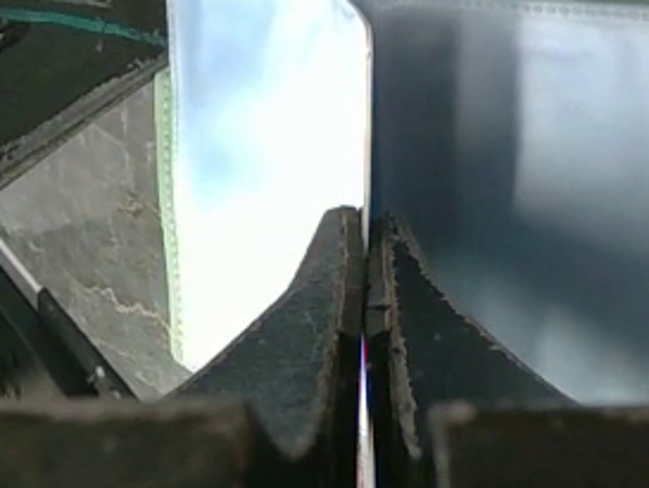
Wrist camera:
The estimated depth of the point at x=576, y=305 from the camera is 141 mm.
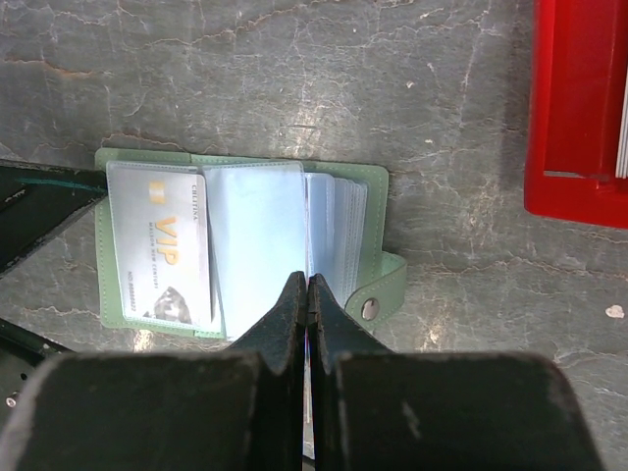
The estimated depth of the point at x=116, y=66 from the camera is 201 mm.
